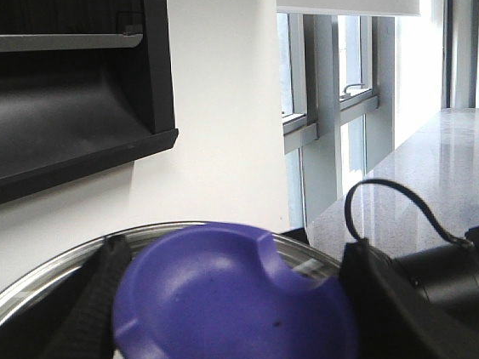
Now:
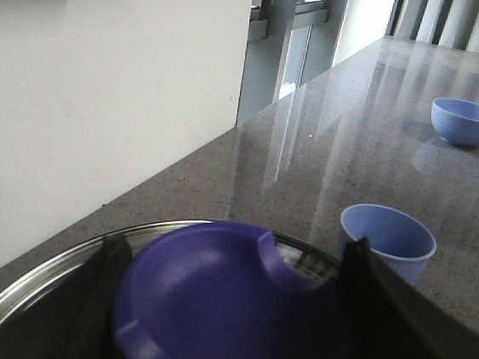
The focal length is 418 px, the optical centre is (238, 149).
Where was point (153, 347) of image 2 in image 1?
on the gripper
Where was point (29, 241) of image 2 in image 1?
out of view
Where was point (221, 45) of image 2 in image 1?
[261, 178]
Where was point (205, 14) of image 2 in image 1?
[241, 159]
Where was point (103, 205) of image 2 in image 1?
hidden
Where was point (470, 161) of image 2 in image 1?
out of view
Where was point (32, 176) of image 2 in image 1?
hidden
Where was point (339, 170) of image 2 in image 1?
hidden
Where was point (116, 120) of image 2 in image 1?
hidden
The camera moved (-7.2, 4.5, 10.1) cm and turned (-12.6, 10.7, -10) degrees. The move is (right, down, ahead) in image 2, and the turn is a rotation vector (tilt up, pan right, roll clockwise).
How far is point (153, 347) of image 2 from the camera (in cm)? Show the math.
In image 1: it moves with the camera, so can't triangulate
Depth by eye: about 8.4 cm
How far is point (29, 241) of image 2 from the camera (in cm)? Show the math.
In image 1: out of view, so can't triangulate
Depth by eye: about 44.4 cm
